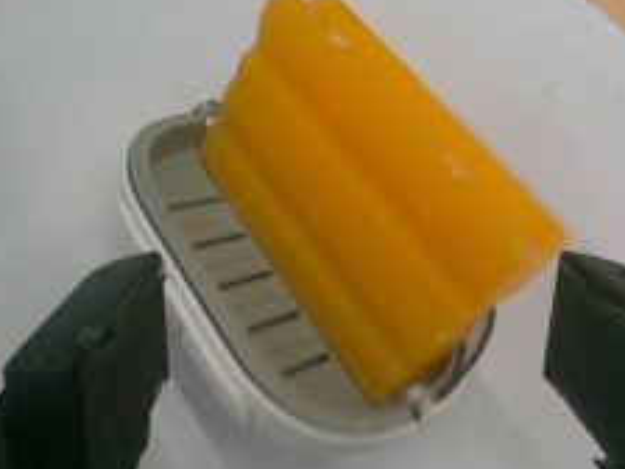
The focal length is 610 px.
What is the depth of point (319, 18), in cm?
18.0
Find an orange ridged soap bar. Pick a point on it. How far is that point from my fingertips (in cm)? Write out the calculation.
Where the fingertips would meet: pixel (353, 294), depth ≈ 11.2 cm
Orange ridged soap bar: pixel (400, 230), depth ≈ 16.5 cm
Forward = object depth − fingertip depth = 16.5 − 11.2 = 5.3 cm
Right of the fingertips ≈ 1.7 cm
Down from the fingertips ≈ -1.4 cm
Distance = √(forward² + right² + down²) = √(5.3² + 1.7² + (-1.4)²) = 5.7 cm
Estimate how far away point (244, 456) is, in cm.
20.7
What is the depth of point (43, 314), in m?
0.230
